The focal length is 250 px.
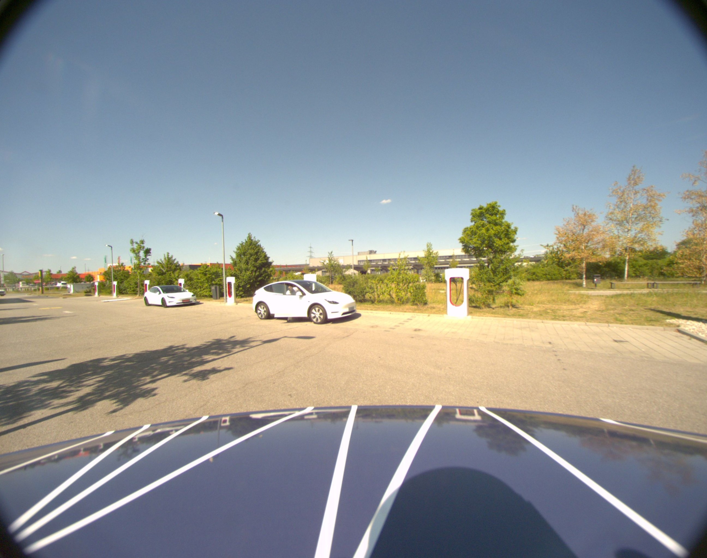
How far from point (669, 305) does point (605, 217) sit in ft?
46.6

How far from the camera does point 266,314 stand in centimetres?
1021

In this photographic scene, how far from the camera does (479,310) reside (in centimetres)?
1078

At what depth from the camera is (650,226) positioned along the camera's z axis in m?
19.4

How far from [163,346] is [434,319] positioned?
8.67 m

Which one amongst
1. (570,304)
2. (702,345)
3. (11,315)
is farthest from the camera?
(11,315)

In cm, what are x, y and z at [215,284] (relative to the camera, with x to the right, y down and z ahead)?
(-1233, 27, 2200)

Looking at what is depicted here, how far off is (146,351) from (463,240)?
14.2m

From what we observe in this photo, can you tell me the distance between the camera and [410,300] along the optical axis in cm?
1403

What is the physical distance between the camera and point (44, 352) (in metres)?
6.33

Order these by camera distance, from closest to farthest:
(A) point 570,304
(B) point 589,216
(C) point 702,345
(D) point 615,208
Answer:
(C) point 702,345 → (A) point 570,304 → (B) point 589,216 → (D) point 615,208

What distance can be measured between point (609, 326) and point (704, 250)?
1800 cm

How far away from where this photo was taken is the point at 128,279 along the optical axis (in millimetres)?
32011

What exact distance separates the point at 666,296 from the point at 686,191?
12.2 metres

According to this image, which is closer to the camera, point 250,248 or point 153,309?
point 153,309

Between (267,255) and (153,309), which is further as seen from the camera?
(267,255)

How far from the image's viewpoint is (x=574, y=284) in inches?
822

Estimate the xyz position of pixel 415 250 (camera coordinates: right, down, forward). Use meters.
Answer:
(18.27, -9.34, 74.52)

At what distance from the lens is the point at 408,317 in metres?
10.0

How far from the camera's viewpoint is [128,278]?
3192 centimetres

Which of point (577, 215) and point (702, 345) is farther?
point (577, 215)

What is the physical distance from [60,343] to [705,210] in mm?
33972

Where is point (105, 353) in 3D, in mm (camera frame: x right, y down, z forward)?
(-6230, 1785, 6191)
